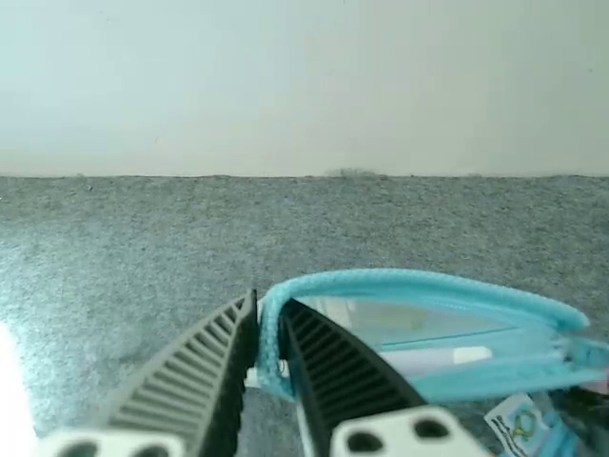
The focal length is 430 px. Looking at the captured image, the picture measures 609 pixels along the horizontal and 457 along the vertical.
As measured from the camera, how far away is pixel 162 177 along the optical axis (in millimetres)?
557

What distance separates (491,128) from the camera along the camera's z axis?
50.4cm

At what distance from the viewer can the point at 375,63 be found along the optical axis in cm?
46.5

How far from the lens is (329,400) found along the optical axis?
3.31 inches

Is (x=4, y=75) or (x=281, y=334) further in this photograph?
(x=4, y=75)

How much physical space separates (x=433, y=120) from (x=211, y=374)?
0.472 meters

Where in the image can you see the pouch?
[428, 324]

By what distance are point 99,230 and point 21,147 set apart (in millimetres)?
200

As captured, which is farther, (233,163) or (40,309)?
(233,163)

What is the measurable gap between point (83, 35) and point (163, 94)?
98 millimetres

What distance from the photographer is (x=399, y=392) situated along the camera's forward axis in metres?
0.085

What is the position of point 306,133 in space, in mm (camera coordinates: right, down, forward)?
(5, -118, 525)

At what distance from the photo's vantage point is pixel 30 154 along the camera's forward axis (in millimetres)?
576

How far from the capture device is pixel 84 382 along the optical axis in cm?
34.3

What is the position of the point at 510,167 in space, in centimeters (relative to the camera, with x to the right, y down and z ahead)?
(26.0, -7.9, 54.1)

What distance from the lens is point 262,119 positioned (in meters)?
0.516

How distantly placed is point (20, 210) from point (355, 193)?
1.311 ft

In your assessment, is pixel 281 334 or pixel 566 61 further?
pixel 566 61
